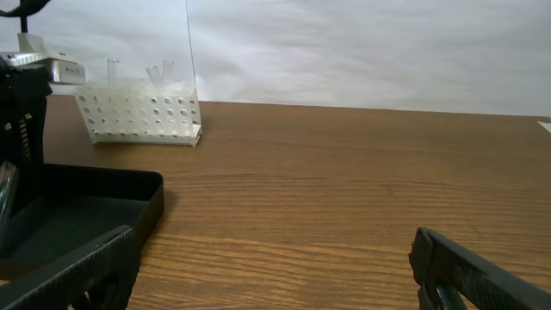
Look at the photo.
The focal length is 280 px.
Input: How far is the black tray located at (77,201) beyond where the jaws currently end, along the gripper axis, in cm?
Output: 20.5 centimetres.
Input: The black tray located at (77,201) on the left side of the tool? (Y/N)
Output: Y.
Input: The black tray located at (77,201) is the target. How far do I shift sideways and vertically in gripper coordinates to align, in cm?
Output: Left by 25.0 centimetres, down by 14.0 centimetres.
